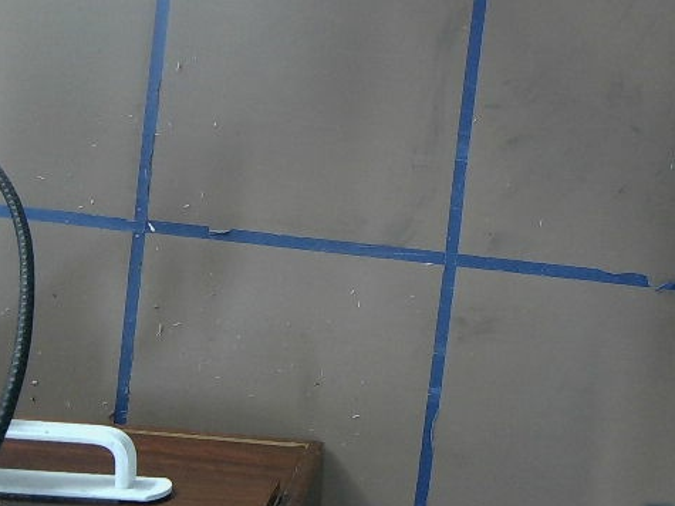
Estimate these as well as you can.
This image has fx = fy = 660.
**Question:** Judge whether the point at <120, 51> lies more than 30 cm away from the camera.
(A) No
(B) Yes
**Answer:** (B) Yes

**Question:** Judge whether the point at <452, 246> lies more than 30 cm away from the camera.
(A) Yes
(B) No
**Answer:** (A) Yes

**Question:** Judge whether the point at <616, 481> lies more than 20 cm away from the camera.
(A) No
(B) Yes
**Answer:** (B) Yes

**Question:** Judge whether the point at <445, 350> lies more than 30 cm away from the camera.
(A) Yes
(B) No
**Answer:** (A) Yes

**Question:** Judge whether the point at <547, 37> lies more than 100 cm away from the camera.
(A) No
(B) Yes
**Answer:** (A) No

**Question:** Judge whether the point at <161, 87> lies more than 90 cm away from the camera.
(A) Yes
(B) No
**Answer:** (B) No

